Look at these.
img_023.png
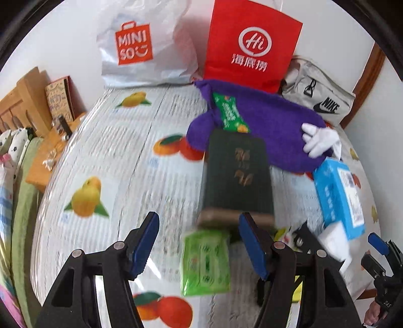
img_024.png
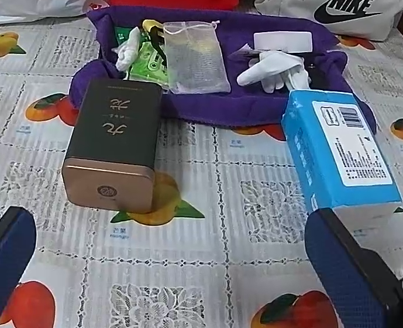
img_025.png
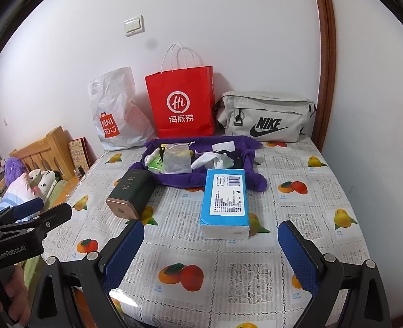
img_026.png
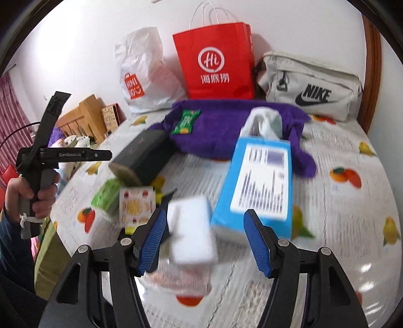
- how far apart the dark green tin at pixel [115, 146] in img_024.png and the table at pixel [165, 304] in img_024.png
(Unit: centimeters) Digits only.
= 14.3
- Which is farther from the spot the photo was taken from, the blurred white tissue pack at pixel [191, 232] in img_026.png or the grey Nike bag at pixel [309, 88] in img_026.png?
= grey Nike bag
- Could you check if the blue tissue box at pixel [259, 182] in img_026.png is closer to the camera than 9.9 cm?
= no
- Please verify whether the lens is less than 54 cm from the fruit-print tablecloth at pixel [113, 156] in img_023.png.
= yes
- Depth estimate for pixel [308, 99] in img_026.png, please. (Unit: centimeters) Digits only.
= 33.8
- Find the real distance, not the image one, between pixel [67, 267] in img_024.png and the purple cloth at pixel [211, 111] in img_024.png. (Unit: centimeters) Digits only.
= 22.4
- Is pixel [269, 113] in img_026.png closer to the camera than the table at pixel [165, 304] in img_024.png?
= yes
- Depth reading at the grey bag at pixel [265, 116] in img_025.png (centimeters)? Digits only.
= 54.5
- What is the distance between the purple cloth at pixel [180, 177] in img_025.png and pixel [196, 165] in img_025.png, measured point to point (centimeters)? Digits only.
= 5.6
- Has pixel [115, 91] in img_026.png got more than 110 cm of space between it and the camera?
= no
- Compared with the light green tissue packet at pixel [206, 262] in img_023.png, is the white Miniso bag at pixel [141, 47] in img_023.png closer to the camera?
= no
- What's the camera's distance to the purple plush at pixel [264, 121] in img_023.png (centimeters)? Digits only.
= 31.5
